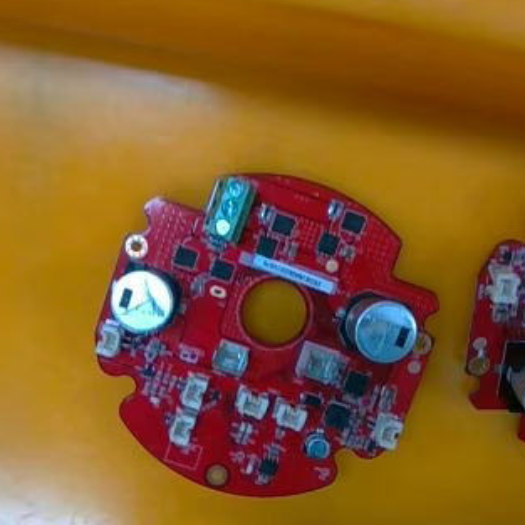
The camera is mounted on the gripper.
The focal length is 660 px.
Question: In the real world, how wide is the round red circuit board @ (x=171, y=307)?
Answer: 9.0 cm.

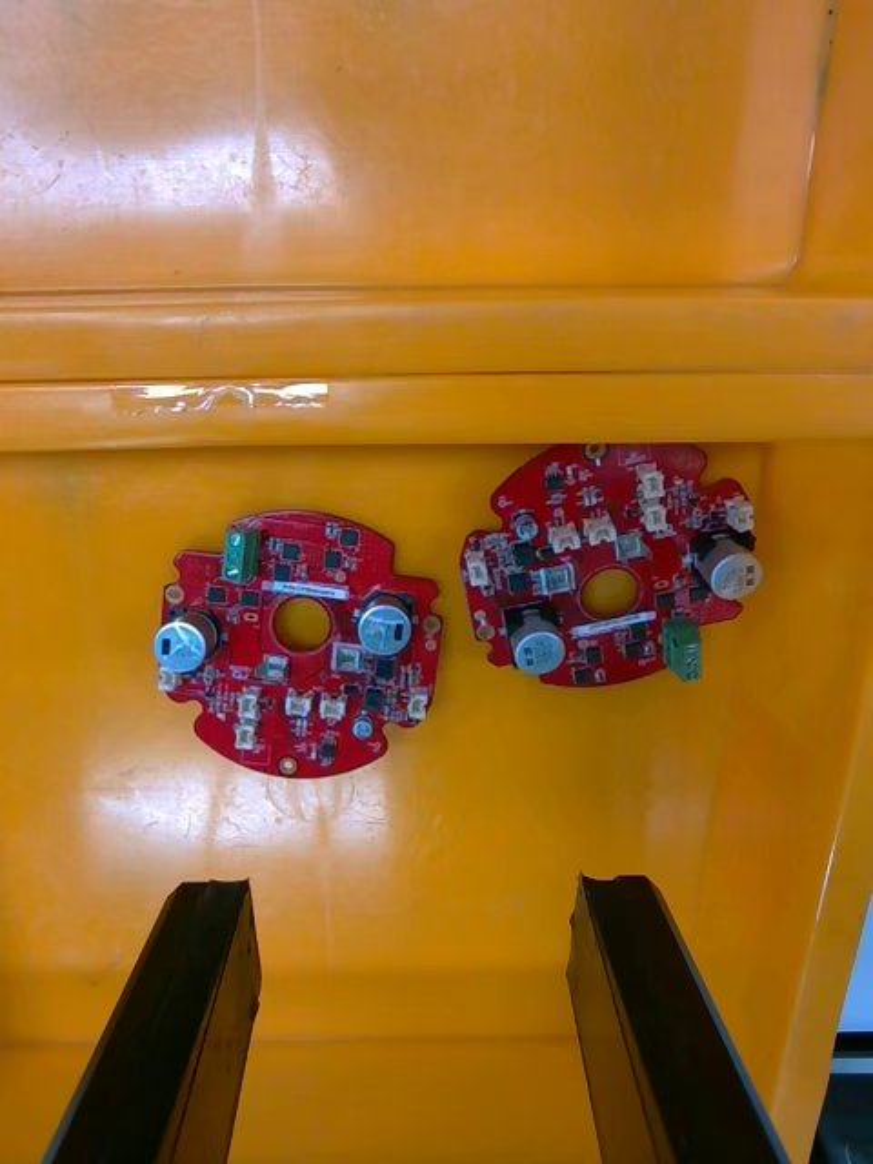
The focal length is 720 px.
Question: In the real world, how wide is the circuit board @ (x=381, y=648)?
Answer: 8.7 cm.

